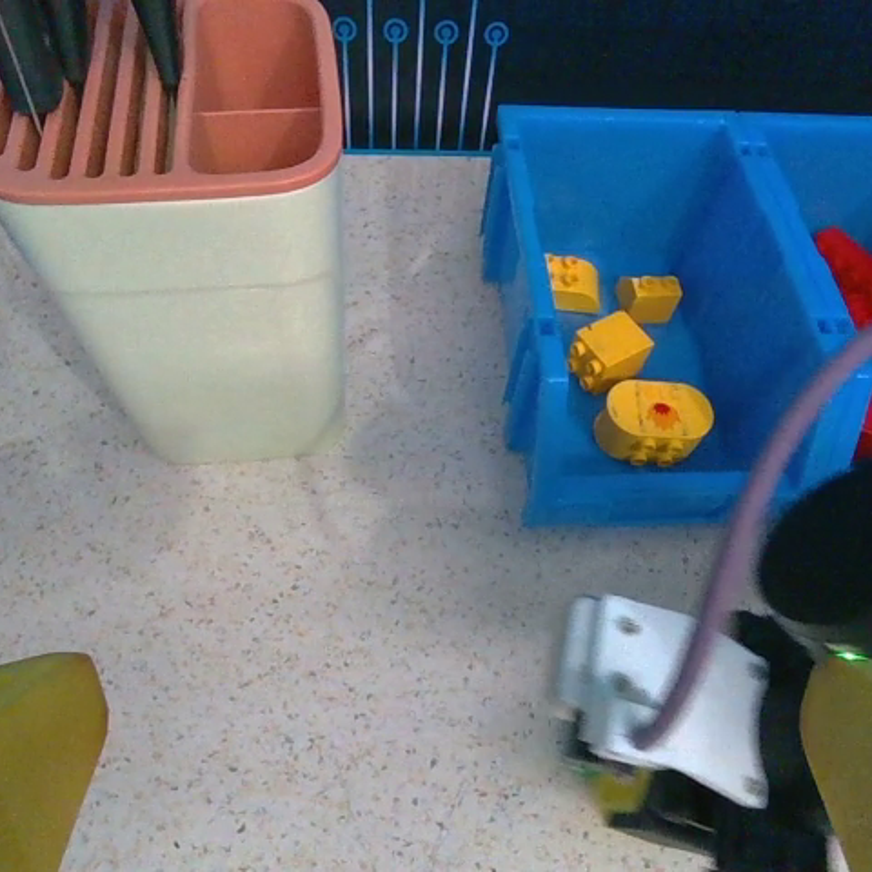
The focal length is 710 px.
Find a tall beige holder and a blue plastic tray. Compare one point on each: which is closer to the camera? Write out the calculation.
Tall beige holder: at (191, 262), depth ≈ 27.0 cm
Blue plastic tray: at (713, 198), depth ≈ 44.2 cm
Depths: 27.0 < 44.2
Closer to the camera: tall beige holder
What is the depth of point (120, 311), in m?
0.289
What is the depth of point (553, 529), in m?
0.407
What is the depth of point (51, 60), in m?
0.249
